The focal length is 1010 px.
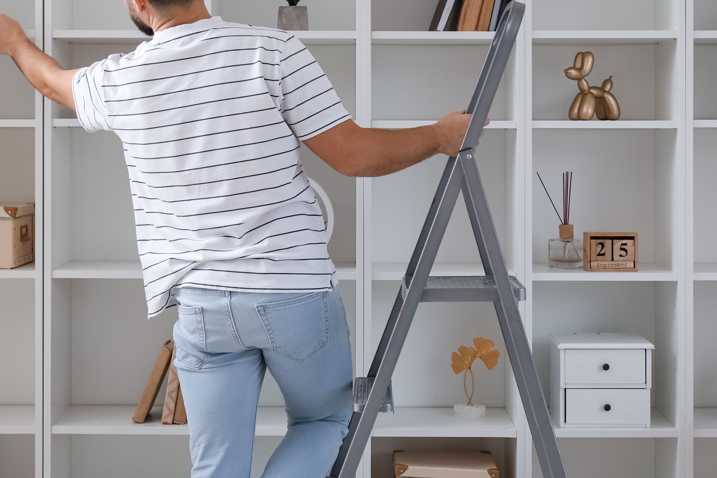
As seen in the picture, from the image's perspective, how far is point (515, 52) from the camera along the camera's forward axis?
2734mm

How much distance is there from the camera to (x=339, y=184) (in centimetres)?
290

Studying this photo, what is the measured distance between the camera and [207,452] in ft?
5.94

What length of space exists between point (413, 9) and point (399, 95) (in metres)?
0.26

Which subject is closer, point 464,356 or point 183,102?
point 183,102

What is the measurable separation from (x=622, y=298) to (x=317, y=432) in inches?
56.8

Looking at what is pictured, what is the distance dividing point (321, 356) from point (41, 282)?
117 cm

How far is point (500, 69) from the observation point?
1761 millimetres

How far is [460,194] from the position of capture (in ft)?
7.59

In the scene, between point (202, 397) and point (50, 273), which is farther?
point (50, 273)

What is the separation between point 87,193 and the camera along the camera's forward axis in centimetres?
299

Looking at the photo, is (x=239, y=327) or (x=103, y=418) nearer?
(x=239, y=327)

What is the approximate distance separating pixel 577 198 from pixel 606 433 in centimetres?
71

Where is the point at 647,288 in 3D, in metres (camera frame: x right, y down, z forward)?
(0.86, 0.15, 3.01)

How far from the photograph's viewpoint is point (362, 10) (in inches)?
106

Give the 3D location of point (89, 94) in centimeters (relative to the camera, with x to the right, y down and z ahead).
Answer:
(-52, -28, 194)

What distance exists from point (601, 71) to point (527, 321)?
2.61ft

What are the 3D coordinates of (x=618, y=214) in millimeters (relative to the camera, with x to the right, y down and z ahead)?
(770, -72, 3008)

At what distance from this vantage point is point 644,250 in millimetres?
3012

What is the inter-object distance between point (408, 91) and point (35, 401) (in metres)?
1.39

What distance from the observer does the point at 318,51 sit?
2974 mm
